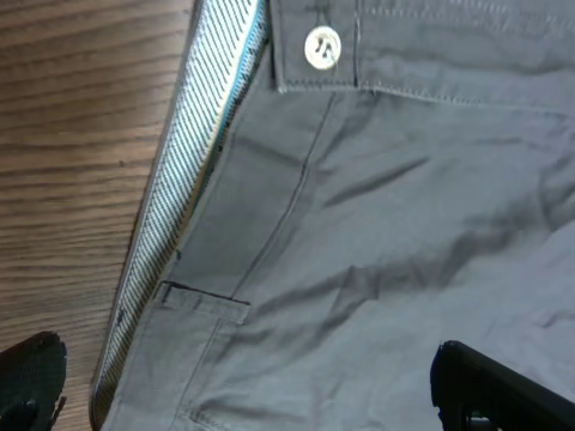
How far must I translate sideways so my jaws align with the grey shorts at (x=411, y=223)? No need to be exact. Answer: Right: 0.08 meters
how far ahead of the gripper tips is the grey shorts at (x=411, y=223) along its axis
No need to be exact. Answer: 0.10 meters
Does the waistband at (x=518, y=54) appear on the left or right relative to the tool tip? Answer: Right
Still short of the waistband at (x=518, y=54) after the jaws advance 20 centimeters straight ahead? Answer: No
